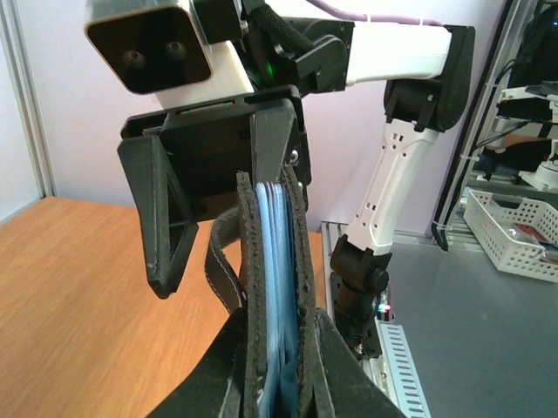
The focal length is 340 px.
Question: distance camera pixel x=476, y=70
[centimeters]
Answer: 68.7cm

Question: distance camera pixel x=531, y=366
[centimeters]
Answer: 53.6cm

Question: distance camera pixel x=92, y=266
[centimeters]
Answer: 64.2cm

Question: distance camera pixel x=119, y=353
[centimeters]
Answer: 48.5cm

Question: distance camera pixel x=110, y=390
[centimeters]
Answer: 43.5cm

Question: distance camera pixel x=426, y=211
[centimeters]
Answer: 83.9cm

